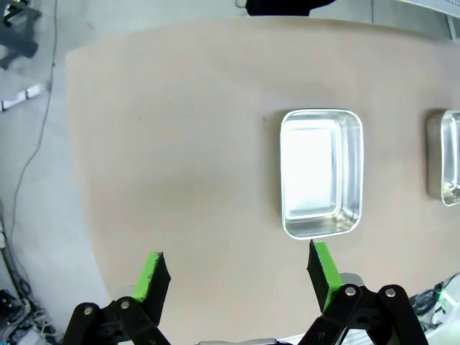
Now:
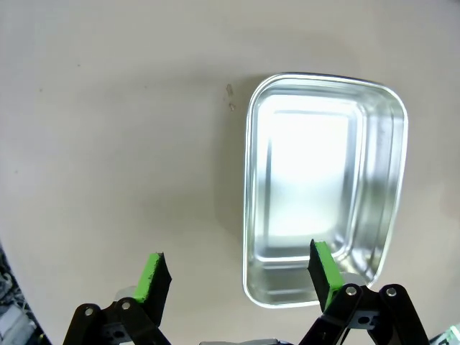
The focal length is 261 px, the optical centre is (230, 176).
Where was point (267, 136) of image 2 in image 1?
[286, 144]
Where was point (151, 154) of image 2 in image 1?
[221, 156]
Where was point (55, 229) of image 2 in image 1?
[146, 212]
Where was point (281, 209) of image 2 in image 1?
[297, 186]
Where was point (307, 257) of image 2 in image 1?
[314, 217]
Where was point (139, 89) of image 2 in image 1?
[212, 118]
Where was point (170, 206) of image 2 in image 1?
[232, 188]
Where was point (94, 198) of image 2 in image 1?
[181, 186]
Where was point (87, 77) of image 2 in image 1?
[177, 110]
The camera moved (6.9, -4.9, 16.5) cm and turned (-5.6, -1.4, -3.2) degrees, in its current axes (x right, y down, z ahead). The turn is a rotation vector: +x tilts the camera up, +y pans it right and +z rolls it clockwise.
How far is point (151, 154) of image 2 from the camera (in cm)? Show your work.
In image 1: (221, 156)
Lens distortion: small
Without the rotation = (221, 156) rotated by (5.6, 1.4, 3.2) degrees = (229, 130)
Disparity in x = 229 - 151 = 78 px
Pixels from centre = 229 - 230 = -1 px
Depth = (focal length · move right - pixels from centre · move ahead) / disparity = (261 · 6.9 - (-1) · 16.5) / 78 = (1800.9 - (-16.5)) / 78 = 1817.4 / 78 = 23.3 cm
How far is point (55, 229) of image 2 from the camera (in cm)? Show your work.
In image 1: (146, 212)
Lens distortion: too large to triangulate
Depth by eye ≈ 24.0 cm
